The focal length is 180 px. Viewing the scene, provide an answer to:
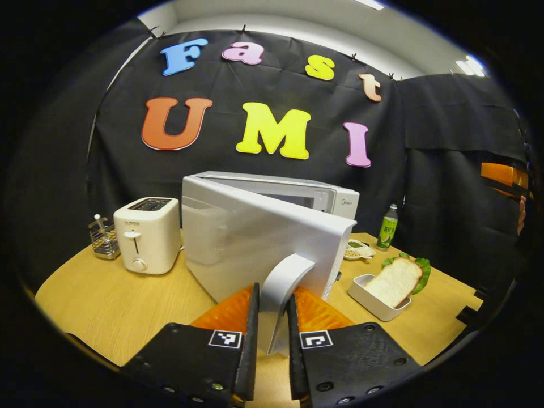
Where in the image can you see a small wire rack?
(104, 241)

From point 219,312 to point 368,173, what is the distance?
988 millimetres

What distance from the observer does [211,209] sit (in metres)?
0.210

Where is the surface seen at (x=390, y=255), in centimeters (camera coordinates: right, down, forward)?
(45.6, 22.8, 56.7)

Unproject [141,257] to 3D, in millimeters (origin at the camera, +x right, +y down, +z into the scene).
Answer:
(-272, 124, 289)

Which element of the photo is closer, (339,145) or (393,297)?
(393,297)

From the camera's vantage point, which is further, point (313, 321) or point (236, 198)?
point (236, 198)

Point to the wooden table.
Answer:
(103,306)

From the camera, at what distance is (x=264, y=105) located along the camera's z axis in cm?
69.2

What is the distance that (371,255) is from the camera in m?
0.550

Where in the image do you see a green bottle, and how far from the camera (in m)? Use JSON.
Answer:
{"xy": [386, 228], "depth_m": 0.589}

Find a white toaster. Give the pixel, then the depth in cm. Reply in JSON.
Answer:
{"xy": [147, 234], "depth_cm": 28.8}

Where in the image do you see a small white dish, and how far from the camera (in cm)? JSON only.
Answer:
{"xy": [369, 297], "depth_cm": 28.2}

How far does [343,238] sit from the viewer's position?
0.372ft

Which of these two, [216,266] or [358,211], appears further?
[358,211]

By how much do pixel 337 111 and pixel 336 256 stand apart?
923 millimetres

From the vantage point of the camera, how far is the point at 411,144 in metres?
0.833

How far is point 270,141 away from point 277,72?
0.446 meters

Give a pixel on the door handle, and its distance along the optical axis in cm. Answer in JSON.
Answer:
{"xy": [281, 289], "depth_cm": 11.2}

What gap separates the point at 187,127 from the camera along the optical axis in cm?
63.1

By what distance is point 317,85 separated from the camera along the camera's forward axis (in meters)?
0.726

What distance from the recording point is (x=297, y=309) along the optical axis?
0.314 feet
